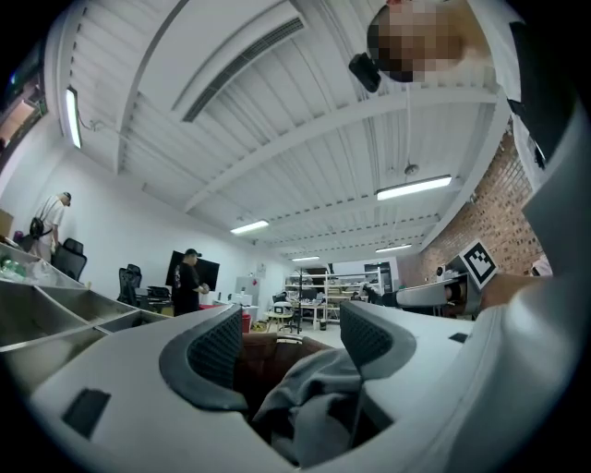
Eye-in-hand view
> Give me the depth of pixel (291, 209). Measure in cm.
314.5 cm
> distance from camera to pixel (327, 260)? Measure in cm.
540.8 cm
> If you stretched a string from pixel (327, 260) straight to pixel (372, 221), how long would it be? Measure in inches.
100.9 in
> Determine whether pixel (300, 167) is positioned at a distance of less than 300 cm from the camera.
yes
